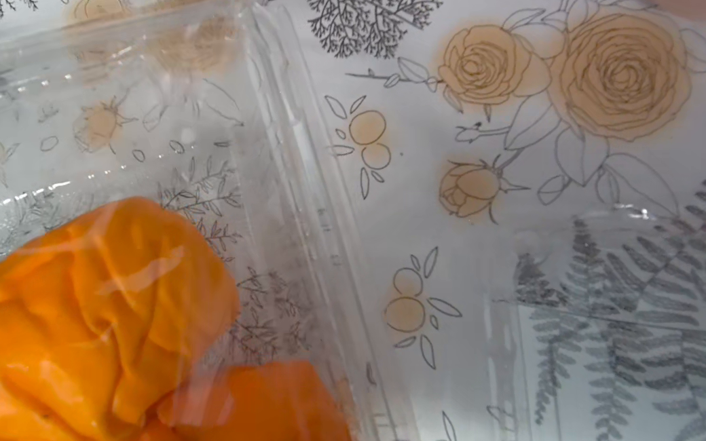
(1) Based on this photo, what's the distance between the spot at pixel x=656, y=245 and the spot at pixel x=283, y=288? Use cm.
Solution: about 12 centimetres
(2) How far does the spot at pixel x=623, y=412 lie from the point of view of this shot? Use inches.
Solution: about 6 inches
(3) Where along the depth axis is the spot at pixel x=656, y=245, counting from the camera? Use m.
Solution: about 0.16 metres
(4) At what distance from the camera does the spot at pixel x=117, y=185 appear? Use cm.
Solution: about 16 centimetres
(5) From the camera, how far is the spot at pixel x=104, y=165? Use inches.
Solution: about 6 inches
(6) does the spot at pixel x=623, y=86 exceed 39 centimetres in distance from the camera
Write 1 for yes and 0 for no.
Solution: 0
